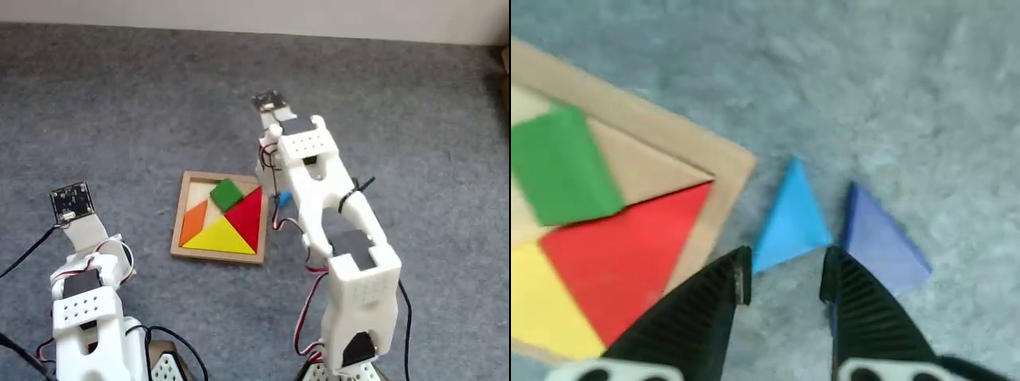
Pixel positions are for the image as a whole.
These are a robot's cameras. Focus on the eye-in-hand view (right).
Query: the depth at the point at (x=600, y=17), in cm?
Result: about 11.7 centimeters
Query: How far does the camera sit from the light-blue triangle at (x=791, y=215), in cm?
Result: about 13.0 centimeters
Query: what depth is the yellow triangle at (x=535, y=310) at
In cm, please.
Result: about 14.5 centimeters
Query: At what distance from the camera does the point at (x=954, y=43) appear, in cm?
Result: about 11.8 centimeters
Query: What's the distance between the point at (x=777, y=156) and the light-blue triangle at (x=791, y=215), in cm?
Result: about 2.2 centimeters
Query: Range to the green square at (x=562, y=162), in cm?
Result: about 11.8 centimeters
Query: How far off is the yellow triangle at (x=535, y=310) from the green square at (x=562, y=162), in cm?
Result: about 6.9 centimeters
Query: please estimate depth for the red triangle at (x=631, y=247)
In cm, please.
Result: about 13.4 centimeters
